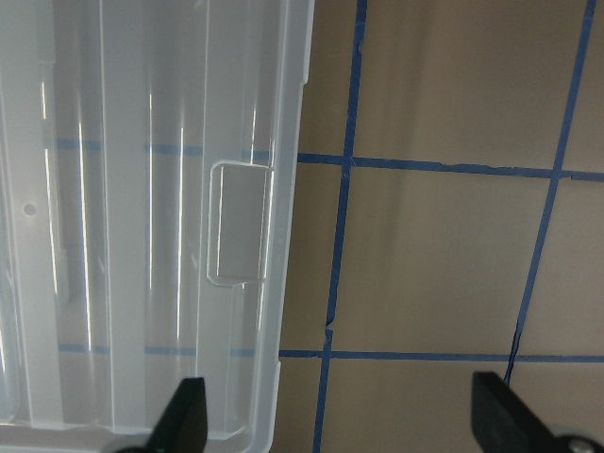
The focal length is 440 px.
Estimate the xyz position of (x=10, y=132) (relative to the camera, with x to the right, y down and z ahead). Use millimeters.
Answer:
(-279, -89, 415)

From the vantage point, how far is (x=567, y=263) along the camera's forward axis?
1.735ft

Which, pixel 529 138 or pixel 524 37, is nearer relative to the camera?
pixel 524 37

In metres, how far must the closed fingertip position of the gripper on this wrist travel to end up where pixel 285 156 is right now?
0.163

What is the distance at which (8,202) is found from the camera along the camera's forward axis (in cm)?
42.7

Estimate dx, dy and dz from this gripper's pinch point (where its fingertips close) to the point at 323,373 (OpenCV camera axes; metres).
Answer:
(0.012, 0.126, 0.389)

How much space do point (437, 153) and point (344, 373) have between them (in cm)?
29.0

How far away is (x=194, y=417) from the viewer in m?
0.131

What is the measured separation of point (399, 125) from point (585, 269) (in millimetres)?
298

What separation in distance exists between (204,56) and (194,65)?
0.013 m

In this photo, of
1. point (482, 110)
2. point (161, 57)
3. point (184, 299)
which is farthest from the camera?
point (184, 299)

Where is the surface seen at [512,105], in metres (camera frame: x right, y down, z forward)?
(0.223, -0.130, 0.468)

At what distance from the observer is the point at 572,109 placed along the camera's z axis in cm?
47.3

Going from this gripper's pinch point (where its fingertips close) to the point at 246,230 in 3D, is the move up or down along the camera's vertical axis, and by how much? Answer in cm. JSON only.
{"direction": "up", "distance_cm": 5.3}

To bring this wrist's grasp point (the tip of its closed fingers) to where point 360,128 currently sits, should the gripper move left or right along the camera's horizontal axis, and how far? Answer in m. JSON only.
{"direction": "right", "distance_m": 0.048}

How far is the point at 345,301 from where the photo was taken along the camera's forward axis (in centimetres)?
52.2

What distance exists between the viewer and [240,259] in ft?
1.608

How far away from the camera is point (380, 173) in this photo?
1.571 feet

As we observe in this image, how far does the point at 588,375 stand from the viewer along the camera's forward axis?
0.580m

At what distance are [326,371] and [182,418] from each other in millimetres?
452

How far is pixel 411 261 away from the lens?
513mm

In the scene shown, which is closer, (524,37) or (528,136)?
(524,37)

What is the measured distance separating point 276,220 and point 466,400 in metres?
0.434

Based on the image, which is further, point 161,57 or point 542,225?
point 542,225

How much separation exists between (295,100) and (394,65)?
0.220 meters

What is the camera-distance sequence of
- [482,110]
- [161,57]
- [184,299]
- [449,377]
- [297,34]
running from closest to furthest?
1. [297,34]
2. [161,57]
3. [482,110]
4. [184,299]
5. [449,377]

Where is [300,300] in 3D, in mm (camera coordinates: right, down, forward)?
(-4, 87, 518)
